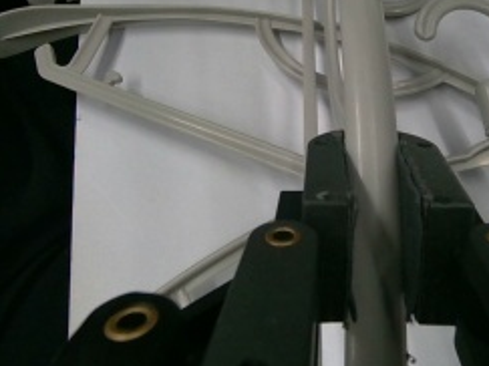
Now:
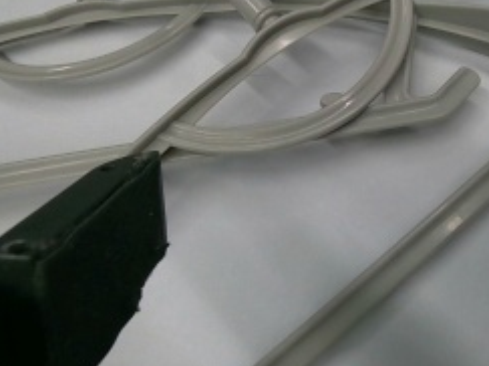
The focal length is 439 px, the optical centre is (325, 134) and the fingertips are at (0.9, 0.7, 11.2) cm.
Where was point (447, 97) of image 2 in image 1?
out of view
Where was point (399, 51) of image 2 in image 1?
out of view
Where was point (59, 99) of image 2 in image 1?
[300, 96]
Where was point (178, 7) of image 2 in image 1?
[427, 66]
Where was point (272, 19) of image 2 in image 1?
out of view
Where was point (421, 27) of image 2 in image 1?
out of view
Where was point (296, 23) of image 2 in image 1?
out of view
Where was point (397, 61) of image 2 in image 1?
out of view
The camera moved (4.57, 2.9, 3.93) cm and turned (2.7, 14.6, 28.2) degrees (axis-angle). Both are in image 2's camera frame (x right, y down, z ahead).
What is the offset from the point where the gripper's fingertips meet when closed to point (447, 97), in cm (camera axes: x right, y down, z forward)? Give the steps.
Match in image 1: out of view, so can't triangulate
Depth ~ 17.2 cm
Right of the camera = (x - centre x) * depth / focal length = (447 - 325) * 17.2 / 439 = 4.8 cm
Down from the camera = (y - centre y) * depth / focal length = (97 - 134) * 17.2 / 439 = -1.4 cm
Offset = (right, down, depth) - fingertips = (4.8, -1.4, 17.2) - (0.9, 0.7, 11.2) = (3.9, -2.1, 6.0) cm
Between the fingers? no
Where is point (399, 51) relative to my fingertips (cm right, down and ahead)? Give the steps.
Match in image 1: out of view, so can't triangulate
Depth ~ 17.8 cm
Right of the camera = (x - centre x) * depth / focal length = (399 - 325) * 17.8 / 439 = 3.0 cm
Down from the camera = (y - centre y) * depth / focal length = (51 - 134) * 17.8 / 439 = -3.4 cm
Offset = (right, down, depth) - fingertips = (3.0, -3.4, 17.8) - (0.9, 0.7, 11.2) = (2.1, -4.1, 6.6) cm
Between the fingers? no
